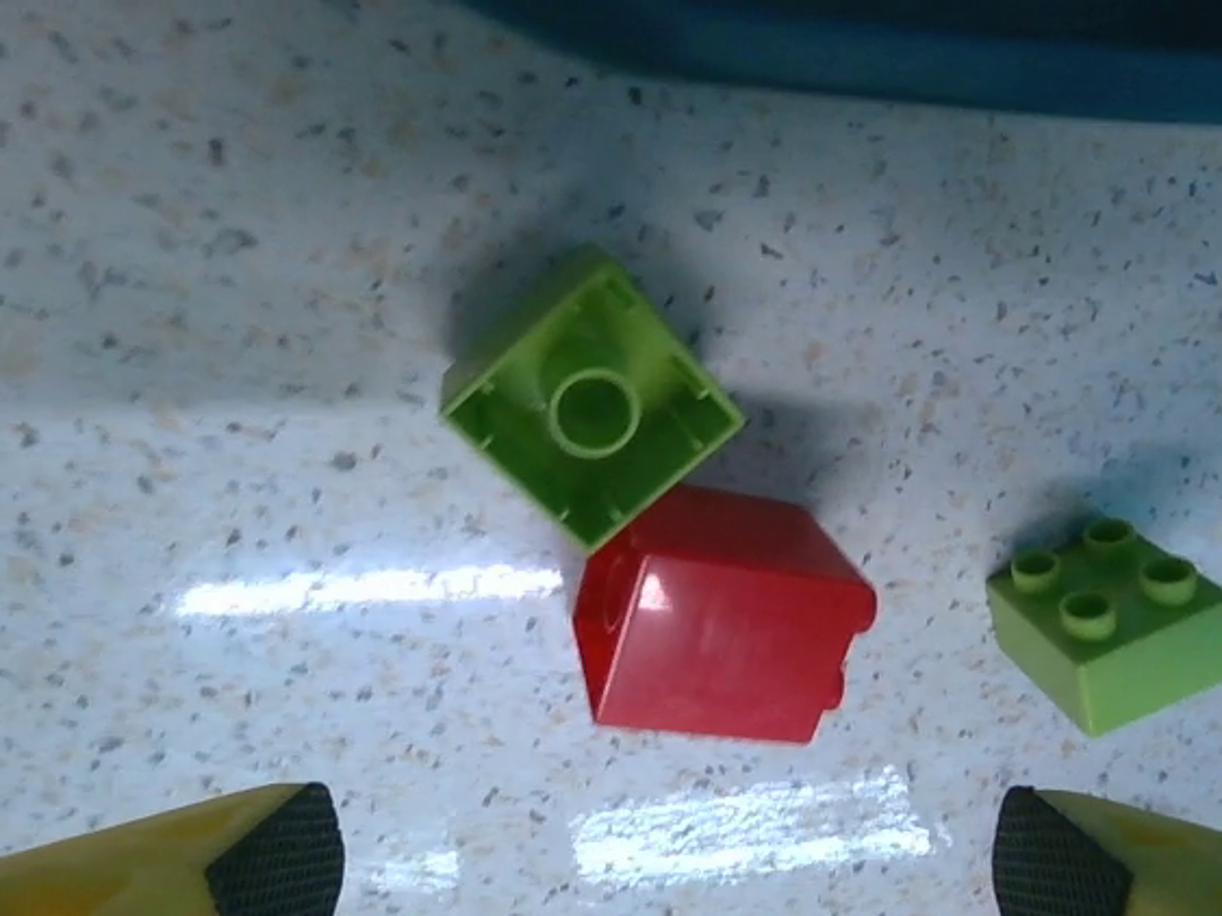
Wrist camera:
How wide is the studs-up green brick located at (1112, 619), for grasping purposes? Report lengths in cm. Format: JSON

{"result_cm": 3.7}

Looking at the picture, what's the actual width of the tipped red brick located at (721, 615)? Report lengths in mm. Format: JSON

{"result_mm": 46}

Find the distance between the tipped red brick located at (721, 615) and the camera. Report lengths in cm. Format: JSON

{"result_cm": 12.9}

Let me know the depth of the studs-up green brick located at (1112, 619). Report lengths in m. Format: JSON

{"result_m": 0.150}

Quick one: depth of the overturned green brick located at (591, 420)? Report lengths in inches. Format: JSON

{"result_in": 4.9}

